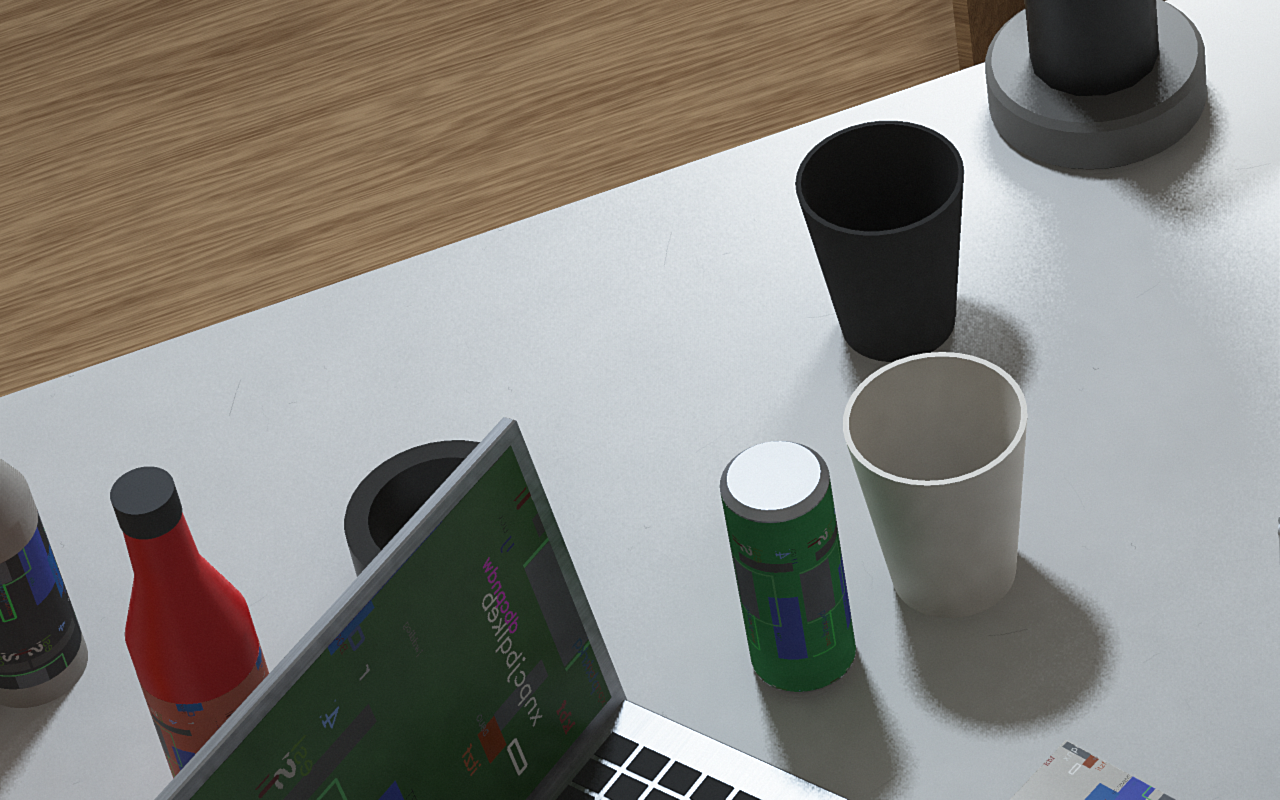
| the bottle seen at x=181, y=620 distance from lens | 1.8 meters. |
| viewer distance to the cup seen at x=942, y=437 | 2.0 meters. |
| the can seen at x=788, y=565 depth from viewpoint | 1.9 meters. |
| the point at x=908, y=545 depth value | 1.9 meters. |
